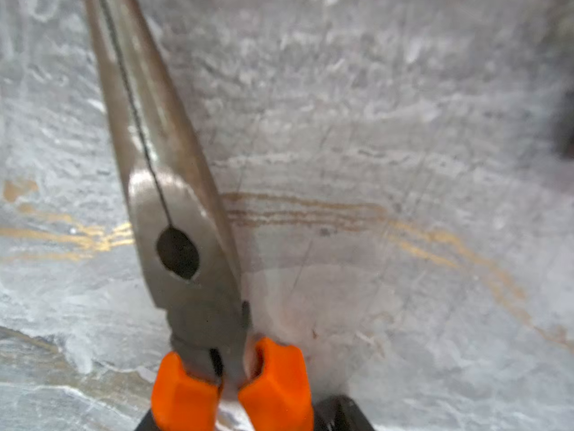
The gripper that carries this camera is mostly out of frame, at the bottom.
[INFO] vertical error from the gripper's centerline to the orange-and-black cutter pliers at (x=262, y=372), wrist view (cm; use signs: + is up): 2.6
